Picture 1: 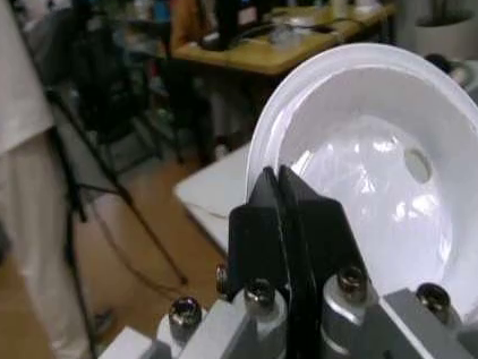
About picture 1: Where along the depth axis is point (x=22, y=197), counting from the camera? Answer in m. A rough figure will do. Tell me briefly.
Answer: About 1.2 m.
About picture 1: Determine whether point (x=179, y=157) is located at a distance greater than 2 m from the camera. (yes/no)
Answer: yes
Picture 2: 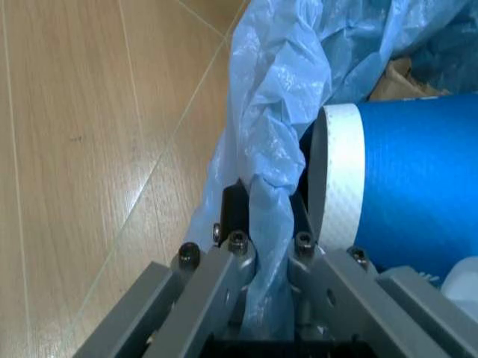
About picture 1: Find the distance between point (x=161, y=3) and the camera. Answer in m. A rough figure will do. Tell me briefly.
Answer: Roughly 3.1 m from the viewpoint.
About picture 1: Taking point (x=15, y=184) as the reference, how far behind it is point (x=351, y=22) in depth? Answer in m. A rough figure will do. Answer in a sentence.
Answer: I'd say 0.5 m.
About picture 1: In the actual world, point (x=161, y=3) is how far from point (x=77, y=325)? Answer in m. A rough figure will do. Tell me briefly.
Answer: About 2.2 m apart.
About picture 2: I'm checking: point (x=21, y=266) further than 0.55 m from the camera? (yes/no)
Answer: no
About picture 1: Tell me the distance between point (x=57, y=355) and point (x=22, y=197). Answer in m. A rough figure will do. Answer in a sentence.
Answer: I'd say 0.5 m.
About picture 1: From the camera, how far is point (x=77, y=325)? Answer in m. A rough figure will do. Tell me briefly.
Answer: Maybe 1.5 m.
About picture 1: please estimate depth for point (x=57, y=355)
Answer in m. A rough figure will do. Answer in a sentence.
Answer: I'd estimate 1.5 m.
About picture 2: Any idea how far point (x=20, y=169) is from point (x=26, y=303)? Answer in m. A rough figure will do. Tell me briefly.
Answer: About 0.1 m, straight-line.
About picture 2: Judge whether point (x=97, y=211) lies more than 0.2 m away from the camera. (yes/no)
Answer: yes
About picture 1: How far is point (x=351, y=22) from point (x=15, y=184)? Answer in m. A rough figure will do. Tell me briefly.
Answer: Roughly 1.5 m in a straight line.
